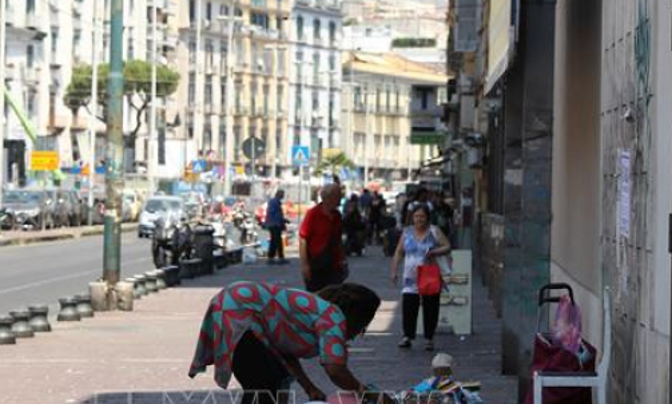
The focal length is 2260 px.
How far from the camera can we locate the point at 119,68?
101 ft

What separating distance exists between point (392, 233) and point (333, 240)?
35.2m

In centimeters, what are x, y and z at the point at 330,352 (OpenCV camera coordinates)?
(-3, 78, 1171)

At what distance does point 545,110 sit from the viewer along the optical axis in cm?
1822

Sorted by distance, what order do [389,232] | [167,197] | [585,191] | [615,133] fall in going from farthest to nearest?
[167,197]
[389,232]
[585,191]
[615,133]

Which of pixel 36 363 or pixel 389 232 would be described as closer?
pixel 36 363

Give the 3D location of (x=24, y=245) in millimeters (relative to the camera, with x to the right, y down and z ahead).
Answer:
(-9177, 1280, 66487)

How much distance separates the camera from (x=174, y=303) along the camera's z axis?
33452 mm

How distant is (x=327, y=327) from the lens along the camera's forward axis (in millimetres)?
11823

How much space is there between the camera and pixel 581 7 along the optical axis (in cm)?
1857

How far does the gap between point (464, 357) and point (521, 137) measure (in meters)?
3.58

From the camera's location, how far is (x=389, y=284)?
39940 millimetres

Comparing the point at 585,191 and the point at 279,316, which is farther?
the point at 585,191

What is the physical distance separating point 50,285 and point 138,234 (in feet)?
117

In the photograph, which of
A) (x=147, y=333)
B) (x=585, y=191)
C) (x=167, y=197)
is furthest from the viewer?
(x=167, y=197)

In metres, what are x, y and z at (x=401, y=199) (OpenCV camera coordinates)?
(2.17, -0.07, 75.14)

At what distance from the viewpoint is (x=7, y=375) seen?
20.4 meters

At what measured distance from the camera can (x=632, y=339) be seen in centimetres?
1322

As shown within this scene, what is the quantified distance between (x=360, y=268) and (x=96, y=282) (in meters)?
18.1

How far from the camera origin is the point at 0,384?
1948 cm

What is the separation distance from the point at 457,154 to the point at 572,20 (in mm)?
42375

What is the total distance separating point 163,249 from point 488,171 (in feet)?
29.5

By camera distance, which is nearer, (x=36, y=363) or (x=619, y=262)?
(x=619, y=262)
